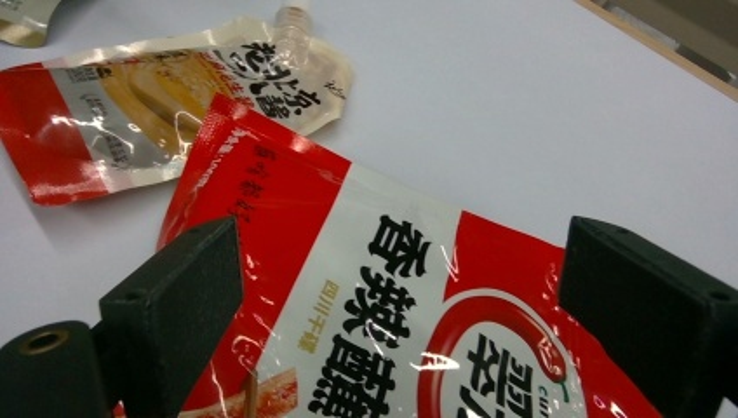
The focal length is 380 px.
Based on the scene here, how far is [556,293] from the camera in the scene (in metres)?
0.167

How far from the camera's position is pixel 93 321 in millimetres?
124

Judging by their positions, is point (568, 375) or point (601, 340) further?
point (568, 375)

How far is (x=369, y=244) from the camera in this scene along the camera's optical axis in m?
0.152

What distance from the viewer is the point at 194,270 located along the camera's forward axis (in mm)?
71

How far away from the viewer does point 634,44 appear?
0.338m

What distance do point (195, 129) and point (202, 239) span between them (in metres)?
0.100

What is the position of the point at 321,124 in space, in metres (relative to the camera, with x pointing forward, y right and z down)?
(0.187, -0.023, -0.042)

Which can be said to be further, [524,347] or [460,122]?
[460,122]

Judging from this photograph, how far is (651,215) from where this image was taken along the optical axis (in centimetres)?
21.4

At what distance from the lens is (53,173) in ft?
0.435

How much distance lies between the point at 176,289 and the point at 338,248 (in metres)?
0.083

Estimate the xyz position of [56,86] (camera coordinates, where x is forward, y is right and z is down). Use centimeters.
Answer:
(14.6, -12.1, -4.8)

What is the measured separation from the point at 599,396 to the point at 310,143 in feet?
0.511

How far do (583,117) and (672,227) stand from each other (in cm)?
8.8

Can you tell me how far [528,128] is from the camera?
23.5cm

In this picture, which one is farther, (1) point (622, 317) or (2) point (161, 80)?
(2) point (161, 80)

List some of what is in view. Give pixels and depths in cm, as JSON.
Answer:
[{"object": "red snack packet", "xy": [392, 288], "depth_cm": 14.8}]
